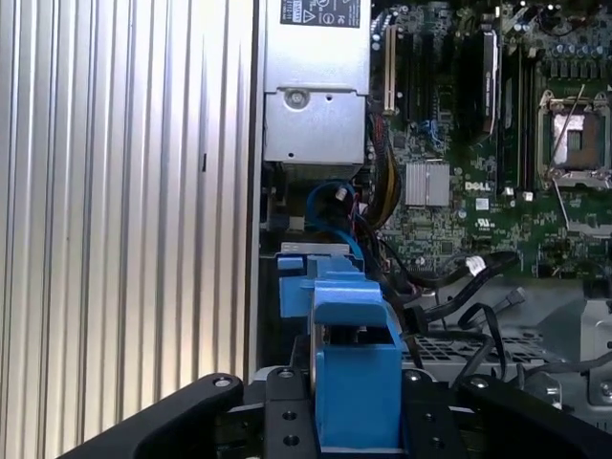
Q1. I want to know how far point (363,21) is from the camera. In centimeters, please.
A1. 23

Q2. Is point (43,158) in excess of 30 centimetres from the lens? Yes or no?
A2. yes

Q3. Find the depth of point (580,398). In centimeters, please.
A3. 30

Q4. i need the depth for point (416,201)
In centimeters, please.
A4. 37

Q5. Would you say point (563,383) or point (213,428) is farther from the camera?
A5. point (563,383)

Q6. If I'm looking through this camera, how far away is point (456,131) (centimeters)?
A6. 38

